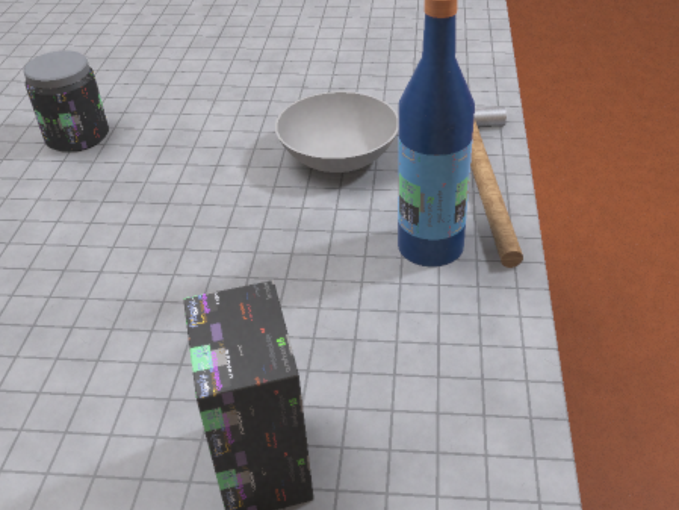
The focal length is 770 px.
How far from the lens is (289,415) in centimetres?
56.6

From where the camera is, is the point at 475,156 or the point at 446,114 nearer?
the point at 446,114

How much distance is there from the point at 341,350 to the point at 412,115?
24.2 cm

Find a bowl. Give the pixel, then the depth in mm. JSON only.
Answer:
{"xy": [337, 130], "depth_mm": 1052}

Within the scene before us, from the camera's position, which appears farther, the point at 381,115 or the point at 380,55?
the point at 380,55

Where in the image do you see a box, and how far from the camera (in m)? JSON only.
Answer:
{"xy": [250, 398], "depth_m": 0.543}

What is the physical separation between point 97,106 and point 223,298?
55.0 centimetres

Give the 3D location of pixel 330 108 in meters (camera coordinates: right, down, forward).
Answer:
(-0.012, -0.203, 1.052)

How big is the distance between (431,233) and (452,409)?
0.199 m

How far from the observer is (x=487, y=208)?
89.4 cm

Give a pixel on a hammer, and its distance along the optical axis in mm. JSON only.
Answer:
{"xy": [490, 189], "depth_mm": 910}

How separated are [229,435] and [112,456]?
0.591 feet

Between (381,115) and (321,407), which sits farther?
(381,115)

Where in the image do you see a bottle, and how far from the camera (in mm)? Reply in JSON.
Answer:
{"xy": [434, 143], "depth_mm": 742}

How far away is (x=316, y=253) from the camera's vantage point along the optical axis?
877 mm

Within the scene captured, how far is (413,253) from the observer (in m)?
0.848

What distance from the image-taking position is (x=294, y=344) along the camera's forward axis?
2.549 feet

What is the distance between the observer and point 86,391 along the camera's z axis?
746mm

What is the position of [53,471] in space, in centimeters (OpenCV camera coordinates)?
(-24.7, 18.6, 68.2)

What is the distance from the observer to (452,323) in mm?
788

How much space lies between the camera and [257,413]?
55.6 centimetres
